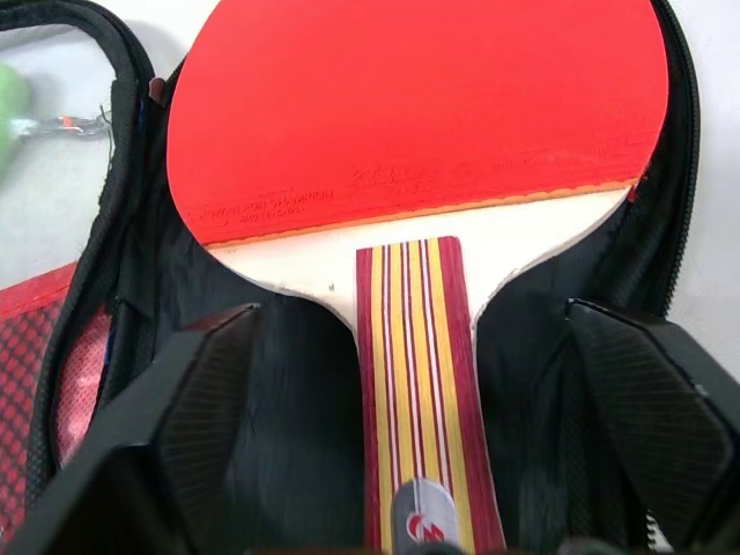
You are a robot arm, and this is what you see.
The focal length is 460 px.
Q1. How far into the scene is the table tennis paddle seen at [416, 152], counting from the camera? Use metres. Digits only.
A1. 0.13

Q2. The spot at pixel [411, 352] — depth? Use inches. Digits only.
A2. 4

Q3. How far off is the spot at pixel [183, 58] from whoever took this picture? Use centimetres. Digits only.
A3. 20

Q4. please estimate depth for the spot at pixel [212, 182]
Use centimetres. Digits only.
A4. 14

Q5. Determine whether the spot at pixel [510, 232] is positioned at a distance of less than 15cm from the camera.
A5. Yes.

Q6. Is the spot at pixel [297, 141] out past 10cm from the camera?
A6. Yes.

